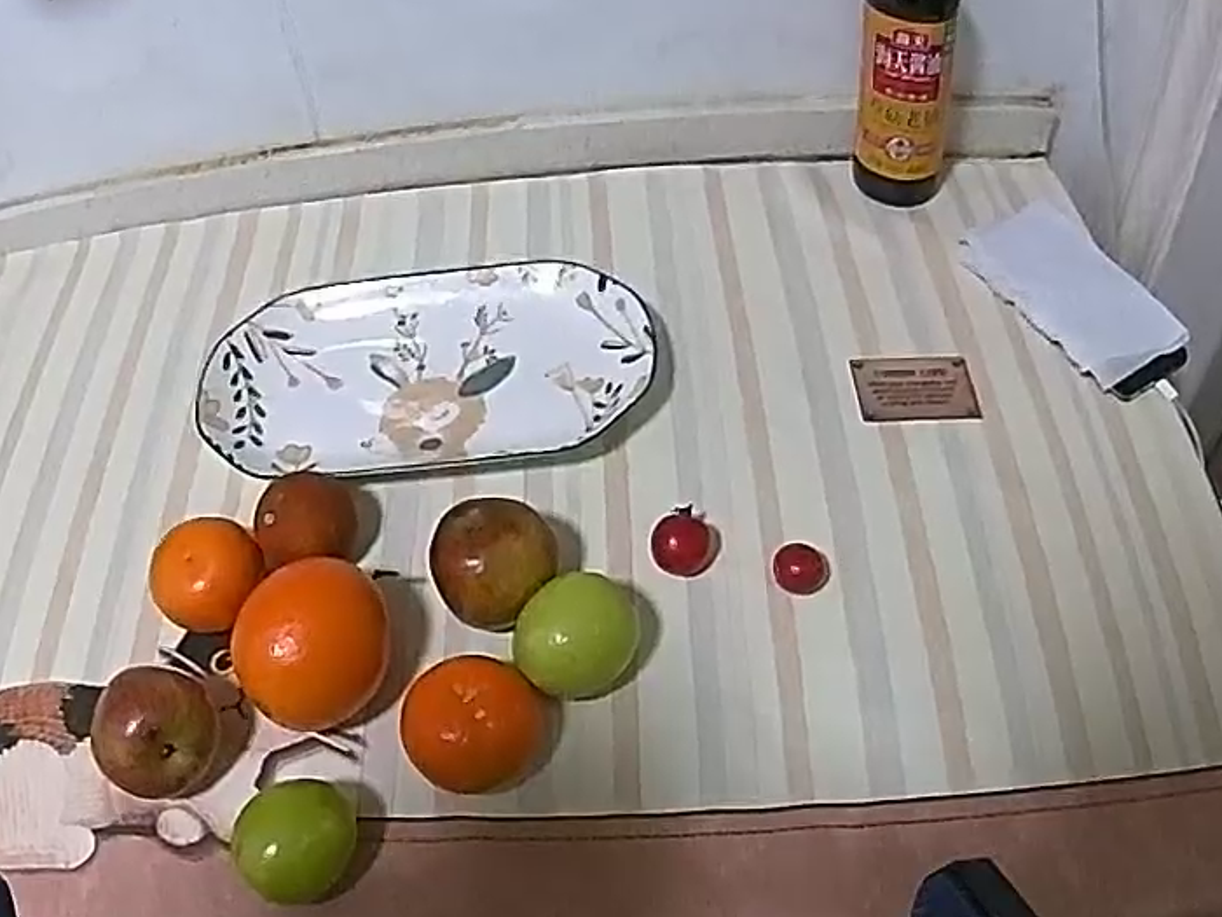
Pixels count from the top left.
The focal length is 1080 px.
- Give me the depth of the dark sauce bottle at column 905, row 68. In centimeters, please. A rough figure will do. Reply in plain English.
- The distance from the camera to the dark sauce bottle at column 905, row 68 is 59 centimeters.
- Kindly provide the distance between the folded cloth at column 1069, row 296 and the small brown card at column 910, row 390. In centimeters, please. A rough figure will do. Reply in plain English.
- Straight-line distance, the folded cloth at column 1069, row 296 to the small brown card at column 910, row 390: 14 centimeters.
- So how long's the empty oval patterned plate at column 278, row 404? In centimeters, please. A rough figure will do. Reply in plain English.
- The actual length of the empty oval patterned plate at column 278, row 404 is close to 28 centimeters.
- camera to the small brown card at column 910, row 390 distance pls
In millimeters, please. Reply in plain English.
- The small brown card at column 910, row 390 appears at a camera distance of 592 millimeters.
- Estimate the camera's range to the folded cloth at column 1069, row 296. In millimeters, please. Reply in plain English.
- The folded cloth at column 1069, row 296 appears at a camera distance of 594 millimeters.
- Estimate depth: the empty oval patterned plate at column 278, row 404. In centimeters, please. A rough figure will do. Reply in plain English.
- Relative to the camera, the empty oval patterned plate at column 278, row 404 sits at a depth of 65 centimeters.
